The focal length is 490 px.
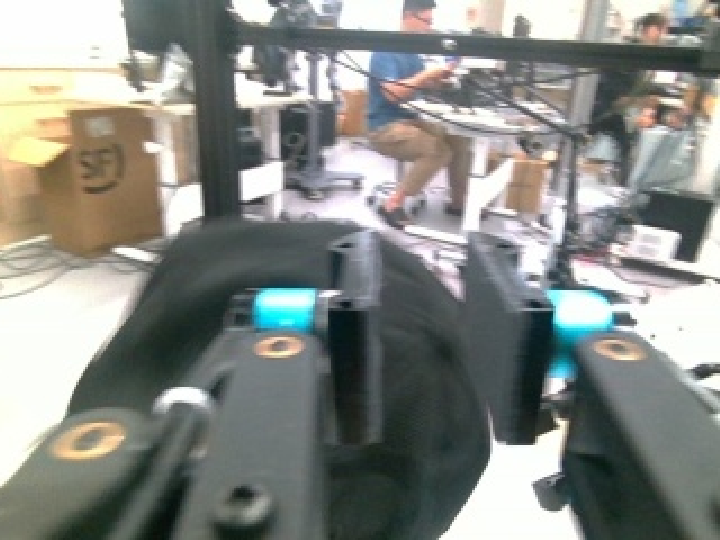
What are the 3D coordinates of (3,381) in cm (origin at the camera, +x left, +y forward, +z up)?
(107.7, 150.7, -33.7)

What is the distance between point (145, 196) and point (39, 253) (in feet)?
1.800

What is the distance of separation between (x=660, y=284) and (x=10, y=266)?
313.1 cm

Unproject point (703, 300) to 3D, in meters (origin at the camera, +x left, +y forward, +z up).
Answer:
(-1.697, 2.333, -0.151)

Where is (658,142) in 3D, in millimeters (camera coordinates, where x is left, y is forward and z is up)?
(-1768, 2811, 754)

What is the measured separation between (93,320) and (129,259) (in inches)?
21.65

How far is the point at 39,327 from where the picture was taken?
70.47 inches

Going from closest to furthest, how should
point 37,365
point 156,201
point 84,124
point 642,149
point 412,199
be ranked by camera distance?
point 37,365
point 84,124
point 156,201
point 642,149
point 412,199

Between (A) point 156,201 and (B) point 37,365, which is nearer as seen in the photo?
(B) point 37,365

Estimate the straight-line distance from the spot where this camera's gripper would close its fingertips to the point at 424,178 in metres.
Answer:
3.178

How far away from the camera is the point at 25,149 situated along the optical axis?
2167mm

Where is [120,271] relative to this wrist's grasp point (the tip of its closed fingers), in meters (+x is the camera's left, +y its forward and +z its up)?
(1.094, 2.130, 0.002)

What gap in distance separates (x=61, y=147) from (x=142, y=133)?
1.191 feet

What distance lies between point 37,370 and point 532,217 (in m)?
2.822

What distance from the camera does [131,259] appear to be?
7.602ft

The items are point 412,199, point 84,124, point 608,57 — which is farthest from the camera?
point 412,199

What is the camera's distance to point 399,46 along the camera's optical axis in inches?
35.40

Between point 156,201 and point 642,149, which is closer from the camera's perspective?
point 156,201

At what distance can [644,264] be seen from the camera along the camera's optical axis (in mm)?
2671

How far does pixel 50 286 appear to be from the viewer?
81.69 inches

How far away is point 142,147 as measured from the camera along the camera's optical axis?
237.9 centimetres

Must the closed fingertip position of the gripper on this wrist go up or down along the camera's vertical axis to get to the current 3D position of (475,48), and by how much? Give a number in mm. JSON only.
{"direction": "up", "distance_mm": 409}

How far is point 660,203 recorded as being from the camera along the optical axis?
2600mm

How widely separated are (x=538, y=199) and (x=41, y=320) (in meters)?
2.808

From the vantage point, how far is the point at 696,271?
2.517 metres

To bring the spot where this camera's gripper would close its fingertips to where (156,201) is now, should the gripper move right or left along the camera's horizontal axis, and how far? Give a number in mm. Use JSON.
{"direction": "left", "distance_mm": 1049}

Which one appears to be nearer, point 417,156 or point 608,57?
point 608,57
